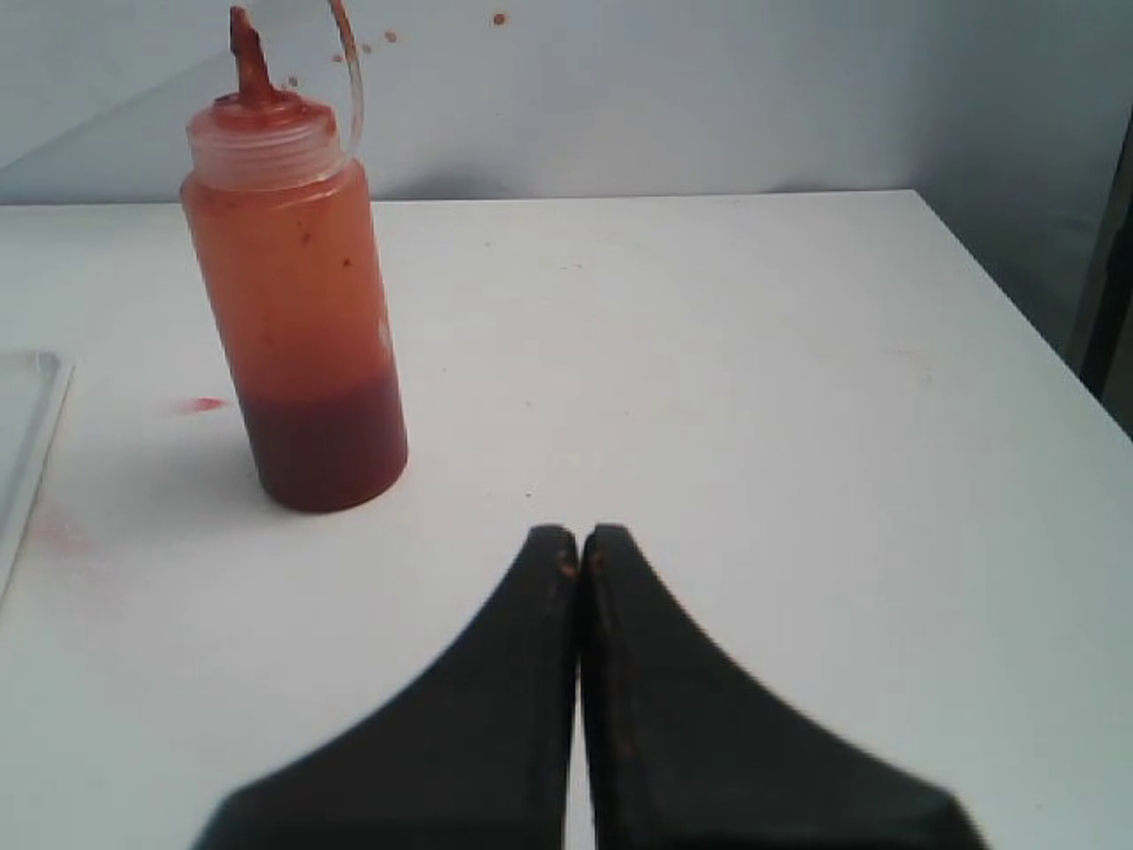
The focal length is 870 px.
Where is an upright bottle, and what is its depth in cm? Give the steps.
Location: (300, 293)
Endpoints: (204, 281), (374, 235)
Size in pixels = √((374 - 204)² + (281 - 235)²) = 176 px
Real size ≈ 6.7 cm
Depth = focal length · real size / size in pixels = 870 · 6.7 / 176 = 33.1 cm
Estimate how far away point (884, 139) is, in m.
0.681
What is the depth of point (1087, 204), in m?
0.695
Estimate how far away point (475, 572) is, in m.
0.365
